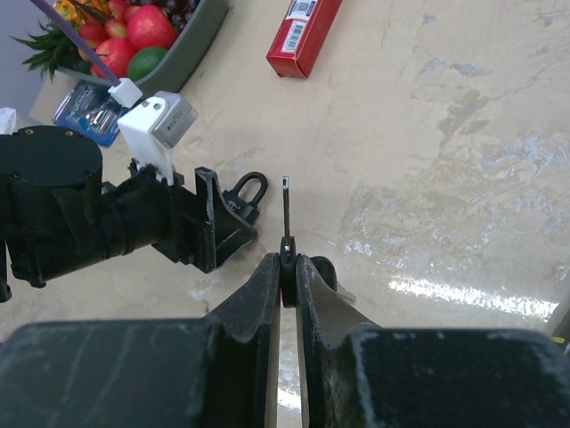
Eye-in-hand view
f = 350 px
Give me the depth of the surface at (26, 95). That's 72.8cm.
How big is the depth gap between the surface at (509, 158) and the surface at (547, 295)? Depth difference is 4.6cm.
In three-dimensional space, how far apart are the surface at (511, 94) and the surface at (530, 308)? They're about 21.6cm apart.
Which one is farther, camera-wise: the surface at (542, 57) or the surface at (530, 308)? The surface at (542, 57) is further away.
What's the length of the vector from the surface at (542, 57) to the surface at (393, 265)? About 26.6cm.
What is the true 3D distance from the surface at (509, 158) to the surface at (547, 295)? Around 13.2cm.
Does the surface at (511, 94) lie beyond 17cm of the camera? yes
Estimate the distance from the camera to the surface at (393, 265). It's 34.9cm away.
